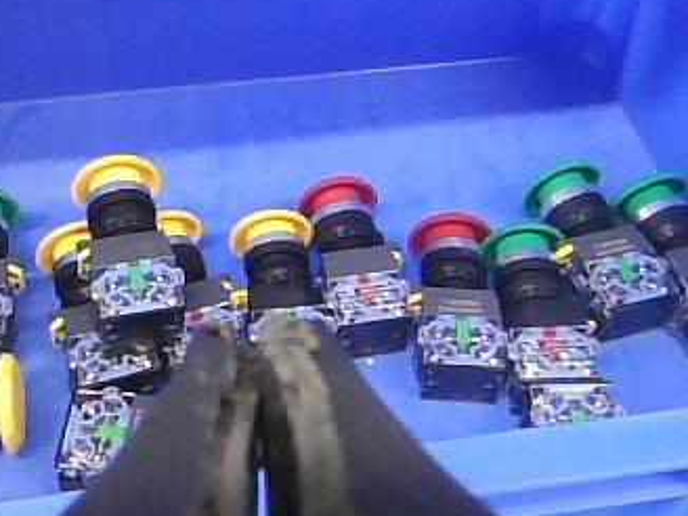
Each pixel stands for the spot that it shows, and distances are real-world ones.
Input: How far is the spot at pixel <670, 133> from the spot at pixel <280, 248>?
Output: 8.2 in
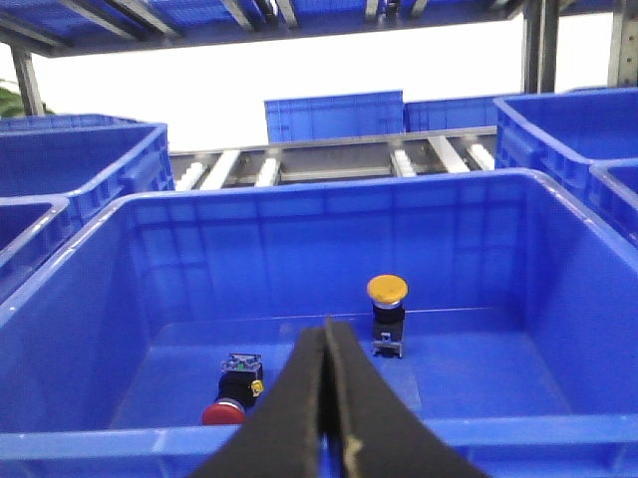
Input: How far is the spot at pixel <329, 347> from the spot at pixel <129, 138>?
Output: 31.4 in
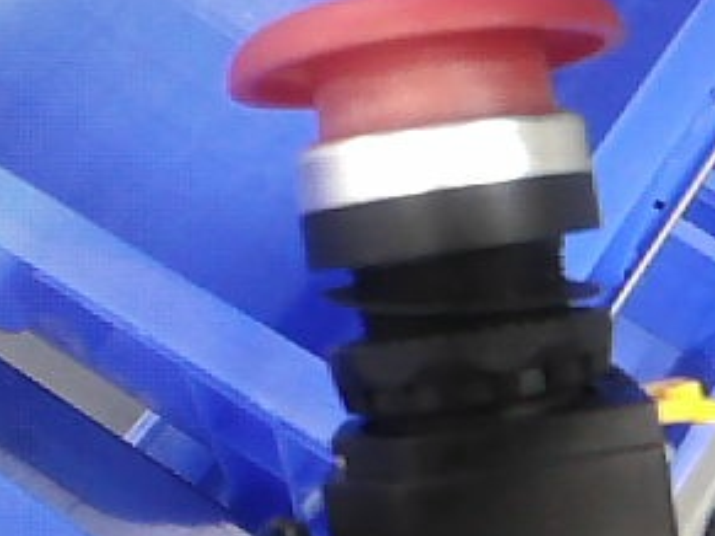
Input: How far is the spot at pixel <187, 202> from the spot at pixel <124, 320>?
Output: 7.8 in
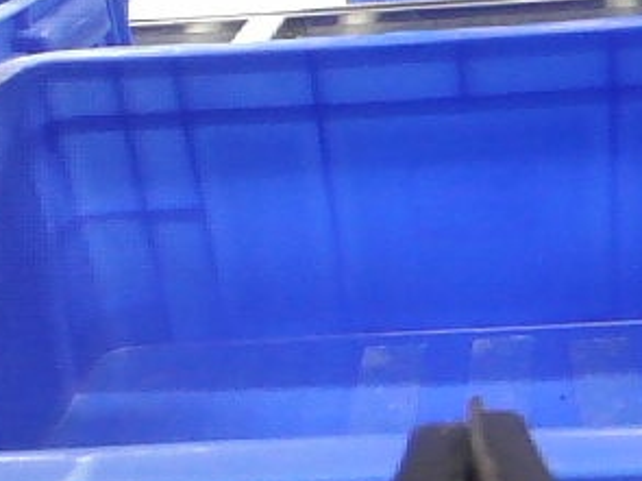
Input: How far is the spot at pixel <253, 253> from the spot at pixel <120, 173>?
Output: 3.0 in
